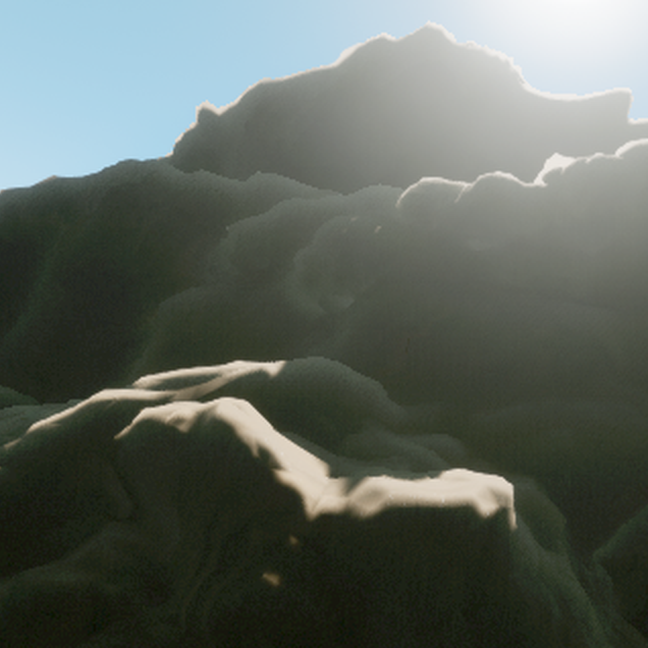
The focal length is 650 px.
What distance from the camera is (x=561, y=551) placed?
9.61 metres

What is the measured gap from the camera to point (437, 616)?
6.81 metres

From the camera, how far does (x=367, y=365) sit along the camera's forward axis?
1575cm

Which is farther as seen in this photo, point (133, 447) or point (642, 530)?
point (642, 530)

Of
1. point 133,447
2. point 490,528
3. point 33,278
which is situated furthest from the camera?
point 33,278

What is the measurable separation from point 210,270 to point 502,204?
13.9m

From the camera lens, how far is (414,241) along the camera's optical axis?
60.5 feet

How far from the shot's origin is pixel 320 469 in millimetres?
9341

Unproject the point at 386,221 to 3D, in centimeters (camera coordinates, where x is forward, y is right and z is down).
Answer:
(2059, 207, -330)

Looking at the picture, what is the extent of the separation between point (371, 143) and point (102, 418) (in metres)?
39.2

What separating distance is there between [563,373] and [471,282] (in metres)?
4.29

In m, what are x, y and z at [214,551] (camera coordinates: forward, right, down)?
(8.15, -1.19, 2.65)

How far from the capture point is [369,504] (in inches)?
295

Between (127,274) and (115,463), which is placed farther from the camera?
(127,274)

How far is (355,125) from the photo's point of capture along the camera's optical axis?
4700 centimetres

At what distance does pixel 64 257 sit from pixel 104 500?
777 inches

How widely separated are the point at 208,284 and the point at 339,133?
963 inches

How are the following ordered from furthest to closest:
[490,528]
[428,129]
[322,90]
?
[322,90] → [428,129] → [490,528]

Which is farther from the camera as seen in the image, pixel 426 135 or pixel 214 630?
pixel 426 135

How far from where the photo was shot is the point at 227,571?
781 centimetres

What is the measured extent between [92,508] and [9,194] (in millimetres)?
25307

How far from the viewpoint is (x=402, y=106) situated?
45.9 m

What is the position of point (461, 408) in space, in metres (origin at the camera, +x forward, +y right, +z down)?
(13.70, 2.99, 1.79)
